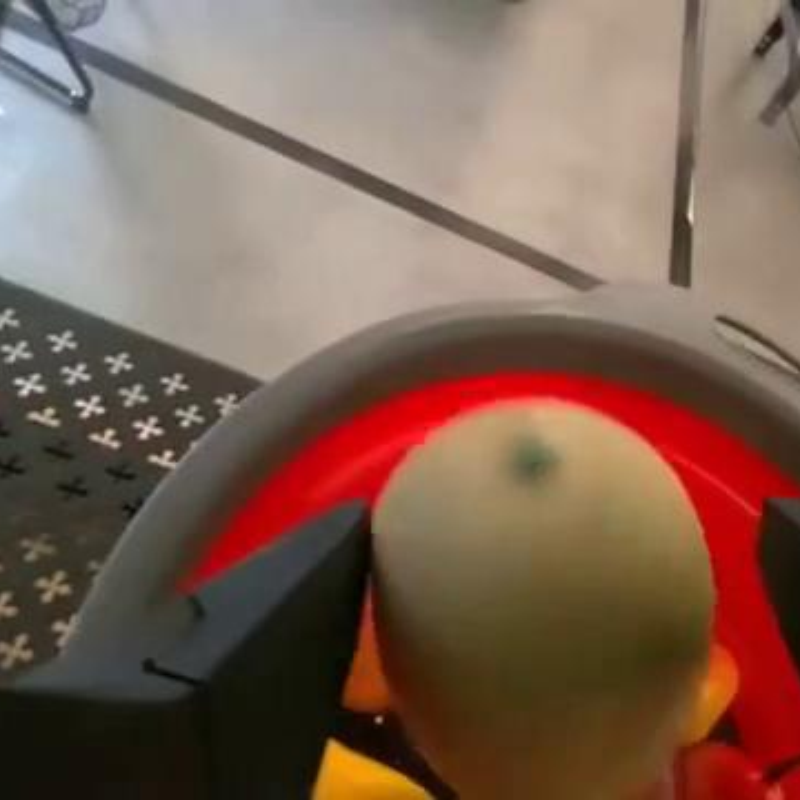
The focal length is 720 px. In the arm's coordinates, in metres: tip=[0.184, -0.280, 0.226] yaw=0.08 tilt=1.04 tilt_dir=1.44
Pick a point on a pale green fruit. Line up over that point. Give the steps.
Pale green fruit: at (541, 581)
Where the gripper would land: (579, 520)
Error right in the picture ≈ -0.012 m
Error up in the picture ≈ -0.017 m
Picture right, in the arm's axes = (cos(yaw), sin(yaw)) = (cos(0.08), sin(0.08)) = (0.997, 0.080)
Picture up, in the arm's axes = (-sin(yaw), cos(yaw)) = (-0.080, 0.997)
Move = error right × picture right + error up × picture up = -0.012 × (0.997, 0.080) + (-0.017) × (-0.080, 0.997) = (-0.011, -0.018) m
New position = tip + move = (0.184, -0.280) + (-0.011, -0.018) = (0.173, -0.298) m
Length of the move = √((-0.011)² + (-0.018)²) = 0.021 m
Lined up before moving (within 0.02 m)? 0.021 ≥ 0.02, so no
